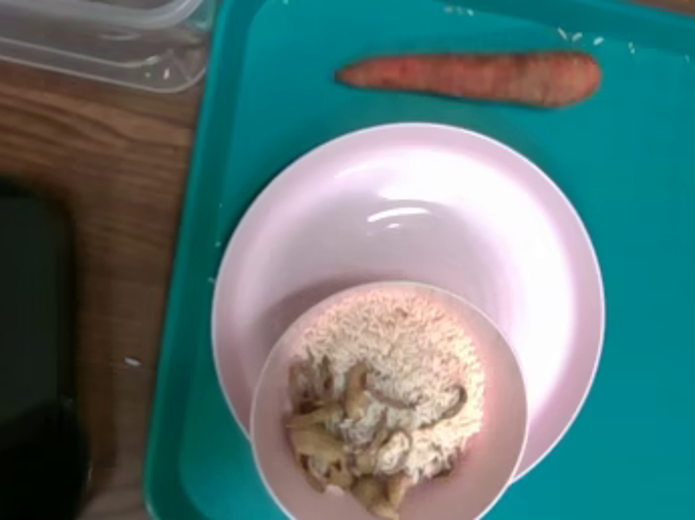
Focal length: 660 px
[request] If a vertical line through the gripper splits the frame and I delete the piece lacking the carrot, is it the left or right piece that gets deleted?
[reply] left
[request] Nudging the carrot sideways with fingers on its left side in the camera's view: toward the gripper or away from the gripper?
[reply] away from the gripper
